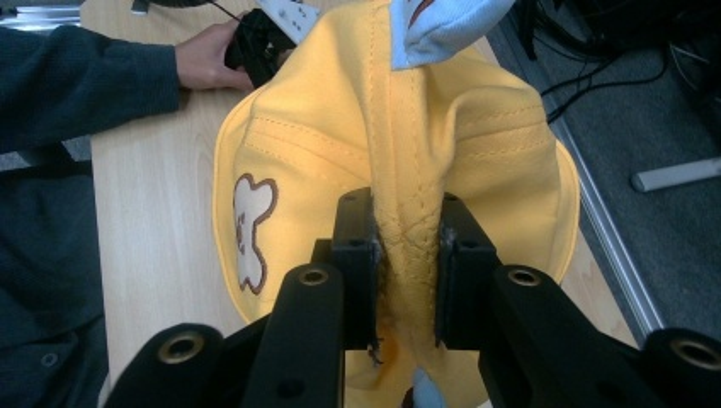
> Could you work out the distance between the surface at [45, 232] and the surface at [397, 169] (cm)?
51.6
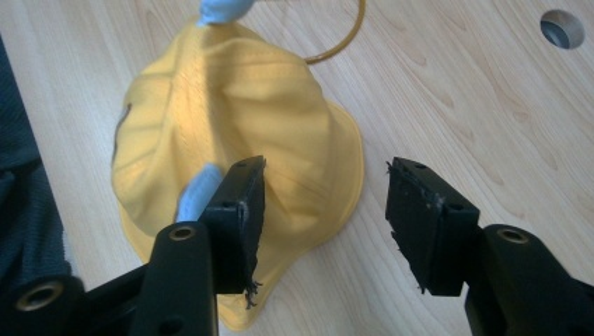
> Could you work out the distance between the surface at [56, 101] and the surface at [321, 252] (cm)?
26.1
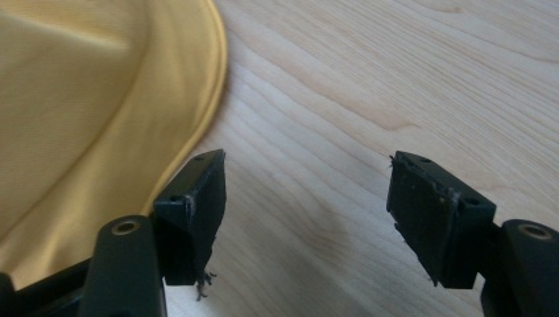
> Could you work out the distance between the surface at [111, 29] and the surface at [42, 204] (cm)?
5.9
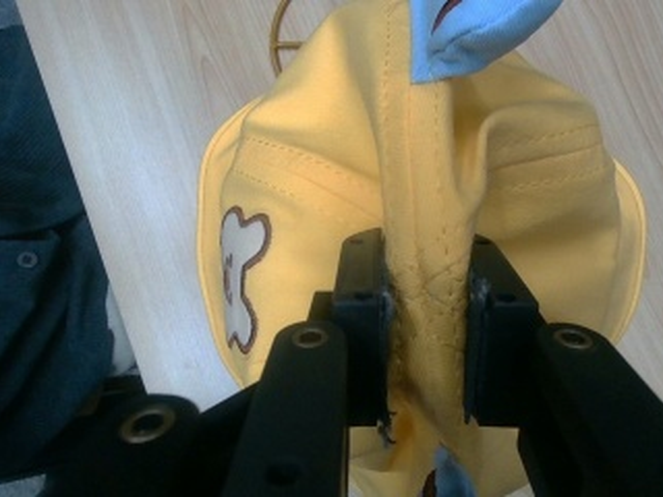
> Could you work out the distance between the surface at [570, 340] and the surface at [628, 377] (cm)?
1.2
